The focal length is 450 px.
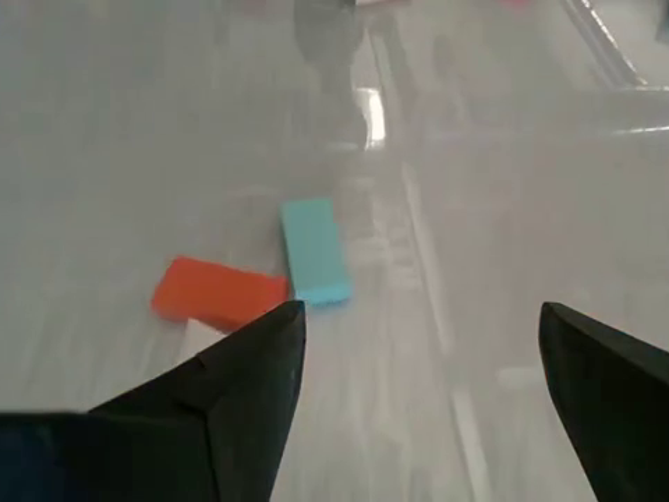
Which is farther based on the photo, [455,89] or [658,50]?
[658,50]

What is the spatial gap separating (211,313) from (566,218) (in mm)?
219

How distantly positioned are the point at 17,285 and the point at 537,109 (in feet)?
1.172

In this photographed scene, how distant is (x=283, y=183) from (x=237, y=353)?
227 mm

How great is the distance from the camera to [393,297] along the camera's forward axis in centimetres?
24.8

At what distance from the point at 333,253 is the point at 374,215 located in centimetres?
4.6

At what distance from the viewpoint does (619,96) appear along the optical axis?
34.2 centimetres

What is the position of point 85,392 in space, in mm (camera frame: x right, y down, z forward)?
(-117, 67, 225)

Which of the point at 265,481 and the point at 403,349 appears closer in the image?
the point at 265,481

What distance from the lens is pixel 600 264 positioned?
25.7 cm

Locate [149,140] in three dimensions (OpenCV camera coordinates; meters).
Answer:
(-0.124, -0.075, 0.318)

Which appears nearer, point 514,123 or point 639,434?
point 639,434

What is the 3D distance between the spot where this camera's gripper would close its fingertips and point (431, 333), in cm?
13.5

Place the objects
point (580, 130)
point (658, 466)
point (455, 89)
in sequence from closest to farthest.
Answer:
point (658, 466) → point (580, 130) → point (455, 89)

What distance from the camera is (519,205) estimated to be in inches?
11.11

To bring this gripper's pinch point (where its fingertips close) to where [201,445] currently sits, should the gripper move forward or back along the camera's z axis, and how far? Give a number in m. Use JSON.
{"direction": "back", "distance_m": 0.050}

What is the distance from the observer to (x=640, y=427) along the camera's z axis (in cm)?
6.7

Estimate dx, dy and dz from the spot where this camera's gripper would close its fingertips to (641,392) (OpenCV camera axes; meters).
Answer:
(0.028, 0.004, -0.041)

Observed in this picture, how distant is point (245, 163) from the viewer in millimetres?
305

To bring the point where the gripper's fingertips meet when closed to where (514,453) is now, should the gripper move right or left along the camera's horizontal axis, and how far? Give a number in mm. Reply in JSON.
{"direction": "right", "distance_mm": 63}

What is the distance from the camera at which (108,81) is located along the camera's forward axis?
1.160 ft

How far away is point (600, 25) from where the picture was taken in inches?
15.72

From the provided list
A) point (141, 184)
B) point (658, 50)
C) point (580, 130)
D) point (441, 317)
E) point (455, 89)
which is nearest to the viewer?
point (441, 317)

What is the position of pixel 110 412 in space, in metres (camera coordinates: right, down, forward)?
(-0.028, 0.021, 0.061)

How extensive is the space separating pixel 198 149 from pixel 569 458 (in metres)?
0.282

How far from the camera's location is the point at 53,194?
0.961 feet

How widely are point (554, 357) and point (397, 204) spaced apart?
198mm
